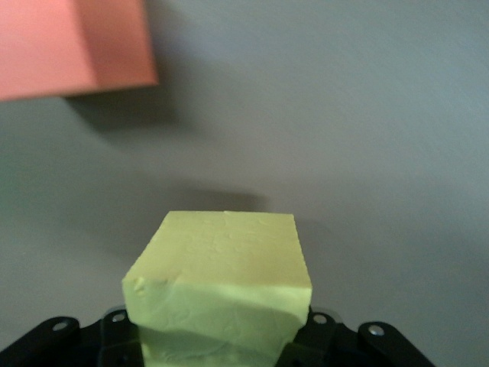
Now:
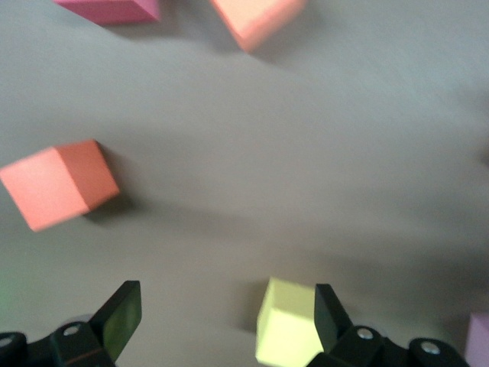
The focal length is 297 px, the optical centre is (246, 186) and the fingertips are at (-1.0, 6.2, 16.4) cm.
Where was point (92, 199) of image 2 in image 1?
[107, 77]
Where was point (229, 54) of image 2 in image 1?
out of view
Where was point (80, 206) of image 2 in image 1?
[81, 80]
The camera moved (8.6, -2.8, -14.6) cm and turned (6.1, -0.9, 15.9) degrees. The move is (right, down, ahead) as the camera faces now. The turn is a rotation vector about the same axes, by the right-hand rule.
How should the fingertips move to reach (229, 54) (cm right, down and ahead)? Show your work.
Same point in image 1: out of view, so can't triangulate
Estimated depth ~ 27.1 cm
Right of the camera = (x - centre x) * depth / focal length = (229 - 246) * 27.1 / 297 = -1.6 cm
Down from the camera = (y - centre y) * depth / focal length = (54 - 186) * 27.1 / 297 = -12.0 cm
From the fingertips = (right, down, depth) - fingertips = (-1.6, -12.0, 27.1) - (-1.0, 6.2, 16.4) = (-0.6, -18.2, 10.7) cm
Would closing now pinch that exact spot? no
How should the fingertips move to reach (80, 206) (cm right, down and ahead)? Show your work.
Same point in image 1: (81, 80)
Lens distortion: small
Without the rotation = (81, 80) rotated by (-6.1, 0.9, -15.9) degrees = (73, 161)
Disparity in y = 161 - 206 = -45 px
Pixels from centre = 161 - 186 = -25 px
Depth = (focal length * move down - pixels from centre * move ahead) / disparity = (297 * (-2.8) - (-25) * (-14.6)) / (-45) = (-831.6 - 365) / (-45) = -1196.6 / (-45) = 26.6 cm
Right of the camera ~ -15.0 cm
Down from the camera ~ 1.8 cm
From the fingertips = (right, down, depth) - fingertips = (-15.0, 1.8, 26.6) - (-1.0, 6.2, 16.4) = (-14.0, -4.4, 10.2) cm
Would closing now pinch that exact spot? no
